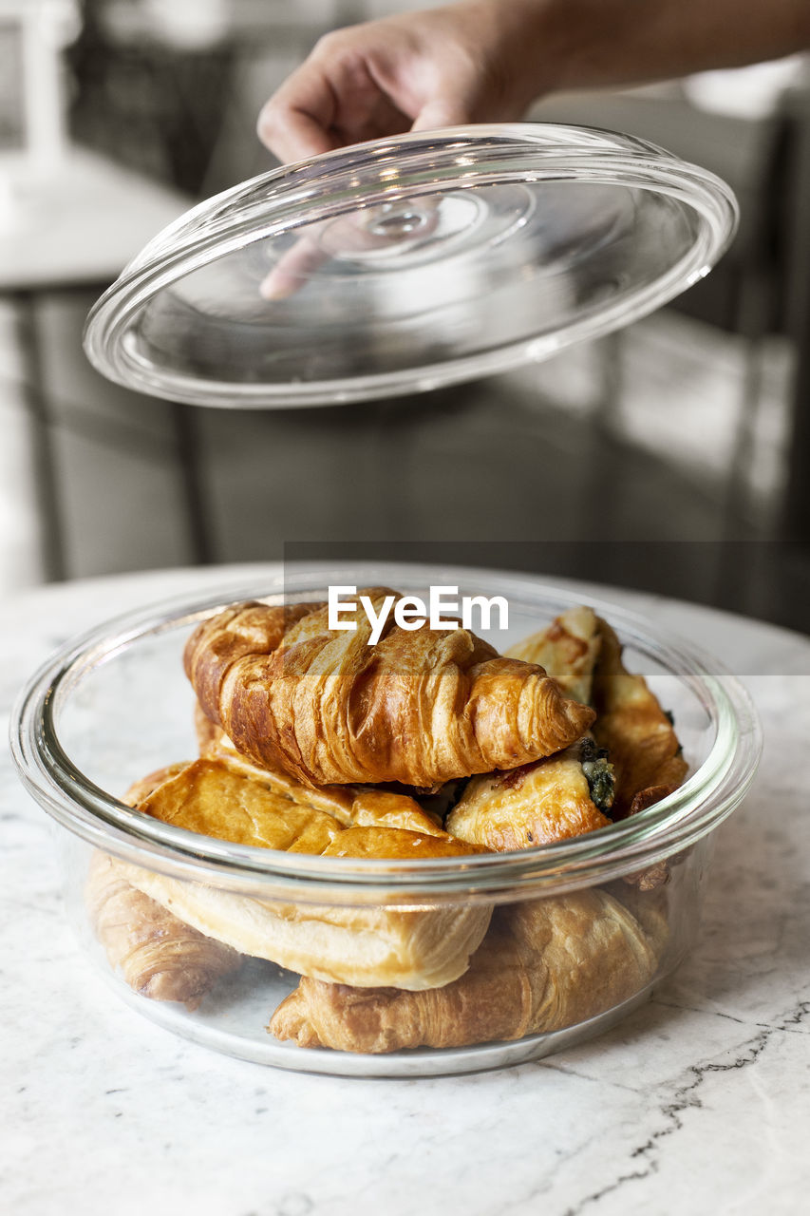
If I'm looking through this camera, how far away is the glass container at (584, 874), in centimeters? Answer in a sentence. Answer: In camera coordinates, the glass container at (584, 874) has a depth of 55.9 centimeters.
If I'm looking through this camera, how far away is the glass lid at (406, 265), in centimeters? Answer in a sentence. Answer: In camera coordinates, the glass lid at (406, 265) has a depth of 76.4 centimeters.
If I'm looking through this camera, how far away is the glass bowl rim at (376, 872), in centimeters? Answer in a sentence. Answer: In camera coordinates, the glass bowl rim at (376, 872) has a depth of 54.9 centimeters.
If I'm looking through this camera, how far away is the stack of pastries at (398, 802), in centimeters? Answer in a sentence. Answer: In camera coordinates, the stack of pastries at (398, 802) has a depth of 61.7 centimeters.
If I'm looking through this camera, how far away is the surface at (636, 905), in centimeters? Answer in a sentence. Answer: In camera coordinates, the surface at (636, 905) has a depth of 59.2 centimeters.
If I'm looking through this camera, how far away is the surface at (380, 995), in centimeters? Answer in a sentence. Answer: In camera coordinates, the surface at (380, 995) has a depth of 56.8 centimeters.
